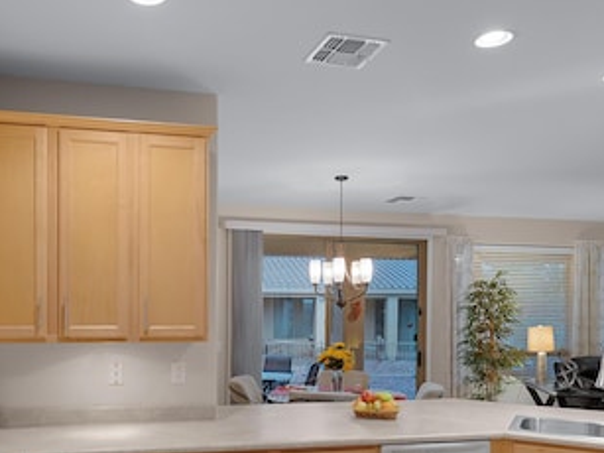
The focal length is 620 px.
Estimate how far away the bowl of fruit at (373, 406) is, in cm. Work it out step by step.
Edge pixels: (352, 404), (399, 406)
Physical size ~ 25.2 cm
Size in the image = sqrt((399 - 352)**2 + (406 - 404)**2) = 47 px
Distance = focal length * physical size / size in the image = 620 * 25.2 / 47 = 332.4 cm
